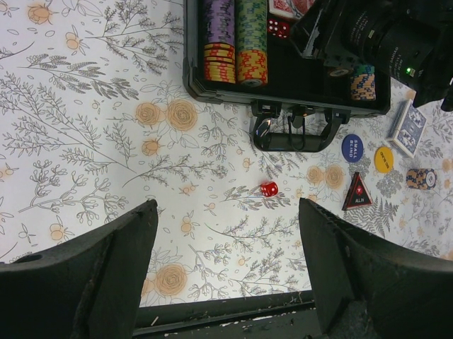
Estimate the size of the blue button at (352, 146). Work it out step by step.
Physical span ≈ 4.6 cm
Edge pixels: (352, 134), (352, 162)
Span in the image = 162 - 134 = 28 px
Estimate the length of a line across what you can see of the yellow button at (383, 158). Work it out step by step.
Physical span ≈ 4.6 cm
Edge pixels: (383, 147), (383, 172)
Span in the image = 172 - 147 = 25 px
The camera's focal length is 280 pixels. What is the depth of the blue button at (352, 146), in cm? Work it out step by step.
Distance from the camera = focal length · physical span / span in the image = 280 · 4.6 / 28 = 46.0 cm
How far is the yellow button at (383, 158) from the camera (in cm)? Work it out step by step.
Distance from the camera = focal length · physical span / span in the image = 280 · 4.6 / 25 = 51.5 cm
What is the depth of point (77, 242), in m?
0.088
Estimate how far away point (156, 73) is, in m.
0.329
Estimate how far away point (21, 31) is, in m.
0.273
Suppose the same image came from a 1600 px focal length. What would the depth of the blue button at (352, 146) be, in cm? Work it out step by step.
Distance from the camera = focal length · physical span / span in the image = 1600 · 4.6 / 28 = 262.9 cm
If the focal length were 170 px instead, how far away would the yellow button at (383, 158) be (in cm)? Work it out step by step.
Distance from the camera = focal length · physical span / span in the image = 170 · 4.6 / 25 = 31.3 cm
